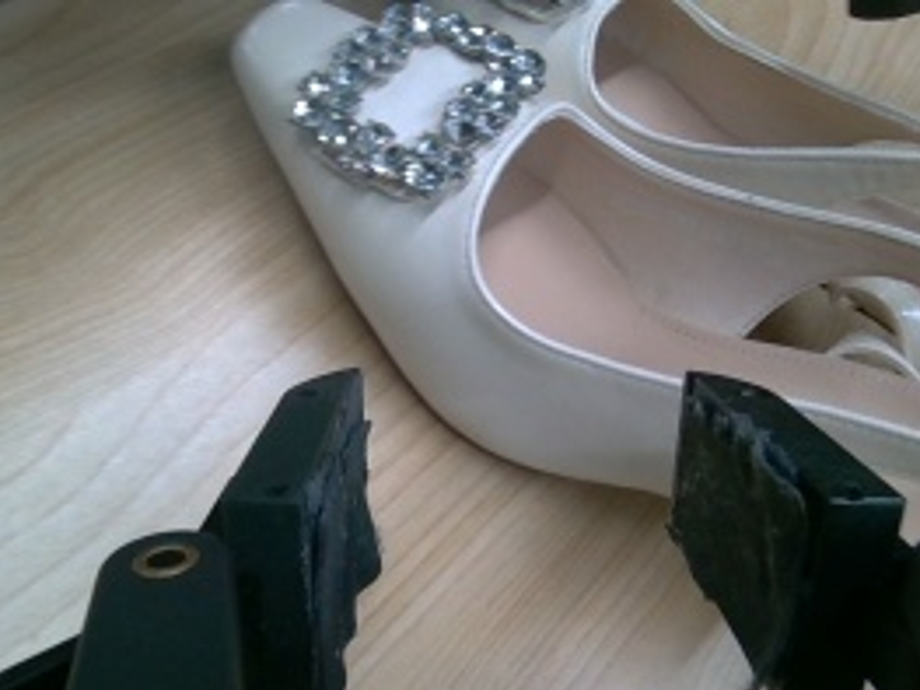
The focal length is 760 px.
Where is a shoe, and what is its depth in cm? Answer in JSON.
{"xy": [578, 278], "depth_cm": 20.4}
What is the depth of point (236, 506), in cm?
7.4
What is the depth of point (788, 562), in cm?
7.7
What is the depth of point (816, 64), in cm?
32.0
